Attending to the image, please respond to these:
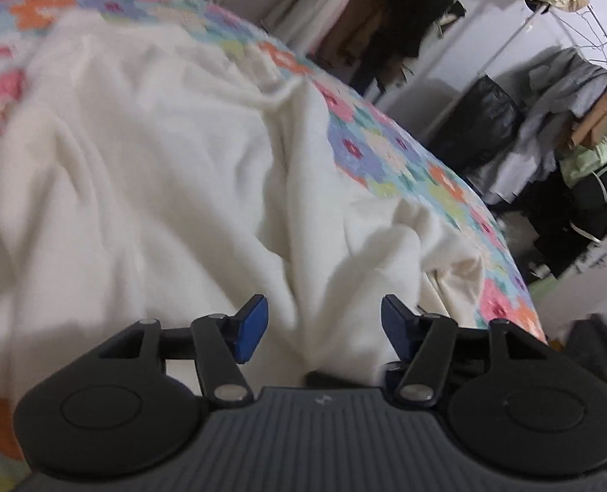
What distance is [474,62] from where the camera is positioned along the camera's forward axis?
118.1 centimetres

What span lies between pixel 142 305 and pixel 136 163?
126 millimetres

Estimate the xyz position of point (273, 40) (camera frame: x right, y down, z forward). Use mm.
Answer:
(-98, -608, 791)

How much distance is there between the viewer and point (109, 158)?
0.217 metres

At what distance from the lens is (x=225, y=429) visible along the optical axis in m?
0.053

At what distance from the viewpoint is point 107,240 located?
18.2 centimetres

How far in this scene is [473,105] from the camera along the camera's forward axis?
107.7 cm

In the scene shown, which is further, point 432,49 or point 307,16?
point 432,49

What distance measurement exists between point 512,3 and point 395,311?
1.713 metres

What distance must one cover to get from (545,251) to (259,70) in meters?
1.658

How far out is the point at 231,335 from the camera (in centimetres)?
10.9

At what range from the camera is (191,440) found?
0.050m

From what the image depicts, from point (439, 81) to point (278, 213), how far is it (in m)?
1.420

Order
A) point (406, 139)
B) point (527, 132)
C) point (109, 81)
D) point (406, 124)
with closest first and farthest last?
point (109, 81)
point (406, 139)
point (527, 132)
point (406, 124)

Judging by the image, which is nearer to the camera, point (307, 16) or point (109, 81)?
point (109, 81)

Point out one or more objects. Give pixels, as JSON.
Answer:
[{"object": "floral bedspread", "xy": [402, 156]}]

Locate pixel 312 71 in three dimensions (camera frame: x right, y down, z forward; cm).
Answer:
(1.9, -47.0, 76.2)

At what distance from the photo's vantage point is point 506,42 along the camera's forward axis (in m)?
1.048
